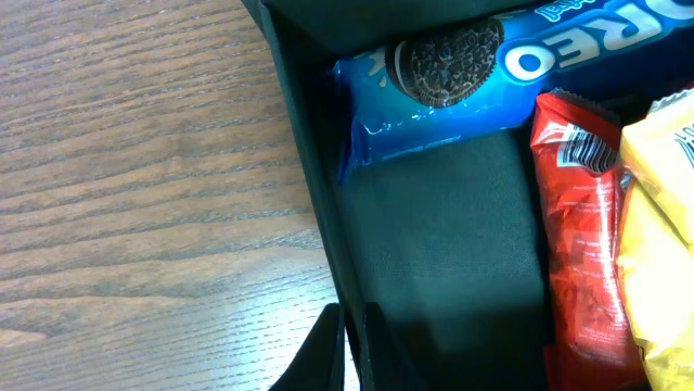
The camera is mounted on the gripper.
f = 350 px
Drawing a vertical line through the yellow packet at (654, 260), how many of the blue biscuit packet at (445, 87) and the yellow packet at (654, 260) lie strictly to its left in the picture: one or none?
one
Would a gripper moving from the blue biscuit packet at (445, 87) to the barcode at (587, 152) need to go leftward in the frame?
no
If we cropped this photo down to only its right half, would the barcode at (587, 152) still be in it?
yes
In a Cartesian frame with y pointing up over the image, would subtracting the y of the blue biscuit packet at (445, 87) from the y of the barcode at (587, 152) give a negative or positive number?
negative
